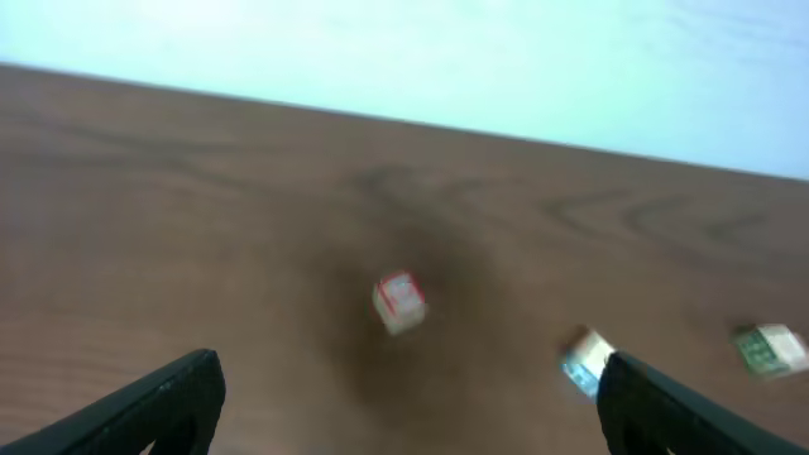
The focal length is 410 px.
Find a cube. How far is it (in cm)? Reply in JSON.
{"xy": [400, 305], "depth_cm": 32.4}
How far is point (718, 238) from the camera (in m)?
0.45
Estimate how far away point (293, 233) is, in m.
0.37
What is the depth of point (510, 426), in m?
0.31
